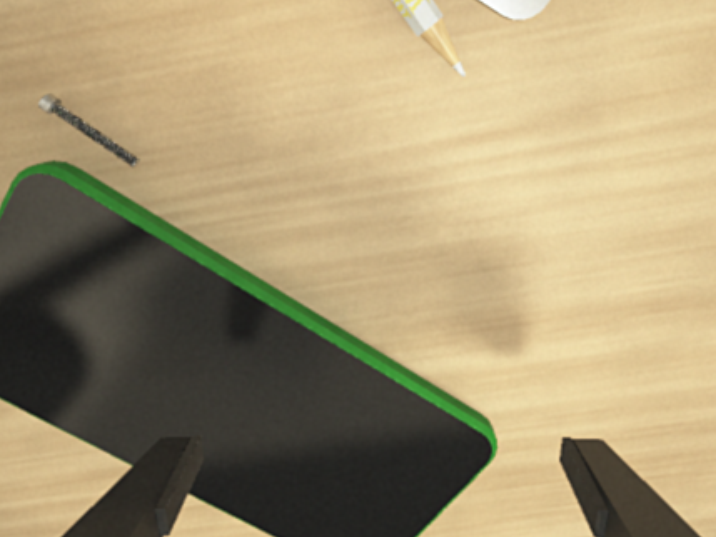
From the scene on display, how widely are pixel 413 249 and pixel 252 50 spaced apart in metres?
0.066

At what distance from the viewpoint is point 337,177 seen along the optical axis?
0.133m

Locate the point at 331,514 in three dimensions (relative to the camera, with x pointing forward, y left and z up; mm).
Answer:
(169, 8, -78)

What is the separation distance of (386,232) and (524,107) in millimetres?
49

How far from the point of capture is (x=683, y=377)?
6.05 inches

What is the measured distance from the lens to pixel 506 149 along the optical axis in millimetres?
128

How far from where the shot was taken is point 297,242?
0.462ft

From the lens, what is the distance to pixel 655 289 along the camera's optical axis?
0.467 feet

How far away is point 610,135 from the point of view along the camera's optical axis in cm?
12.5

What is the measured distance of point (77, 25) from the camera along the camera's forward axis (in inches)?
4.73

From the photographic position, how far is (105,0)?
0.118 metres

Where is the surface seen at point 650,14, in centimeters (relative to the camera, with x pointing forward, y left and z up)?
(11.3, -7.1, 6.1)
